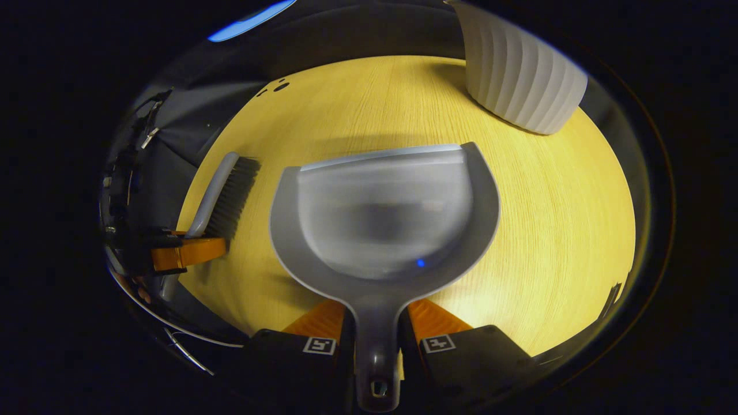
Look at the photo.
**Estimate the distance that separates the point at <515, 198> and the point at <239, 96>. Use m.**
0.733 m

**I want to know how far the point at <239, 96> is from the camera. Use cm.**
36.1 cm

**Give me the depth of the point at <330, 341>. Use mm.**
62 mm

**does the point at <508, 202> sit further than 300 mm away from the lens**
no

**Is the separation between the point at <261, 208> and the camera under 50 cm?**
yes

